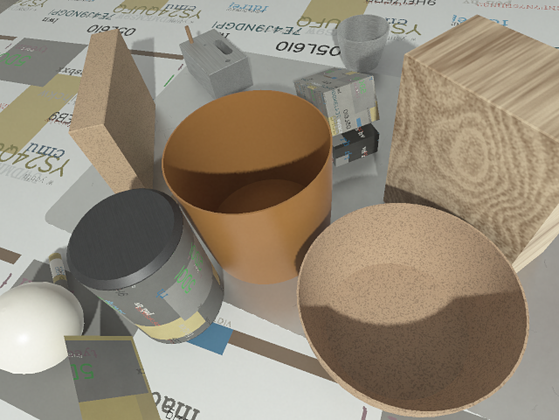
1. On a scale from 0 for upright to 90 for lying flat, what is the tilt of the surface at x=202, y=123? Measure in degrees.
1°
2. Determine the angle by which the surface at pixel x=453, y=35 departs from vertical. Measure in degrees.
90°
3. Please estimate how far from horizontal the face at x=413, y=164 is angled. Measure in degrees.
90°
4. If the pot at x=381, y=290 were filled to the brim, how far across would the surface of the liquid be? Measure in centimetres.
13.3 cm
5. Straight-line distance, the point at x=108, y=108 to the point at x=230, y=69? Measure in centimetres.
17.1 cm
